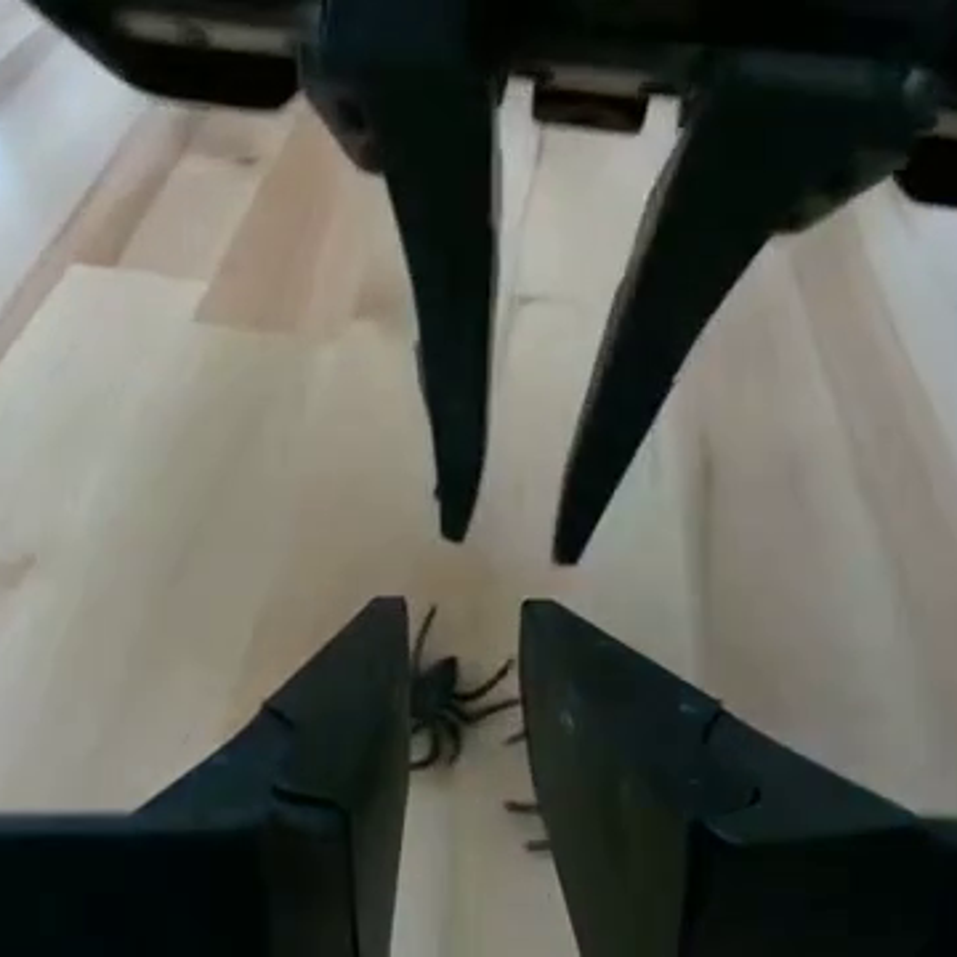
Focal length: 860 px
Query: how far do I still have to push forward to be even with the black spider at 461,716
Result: Approx. 4.2 cm.
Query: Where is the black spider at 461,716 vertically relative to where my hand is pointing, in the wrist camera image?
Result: Just 4.1 cm down.
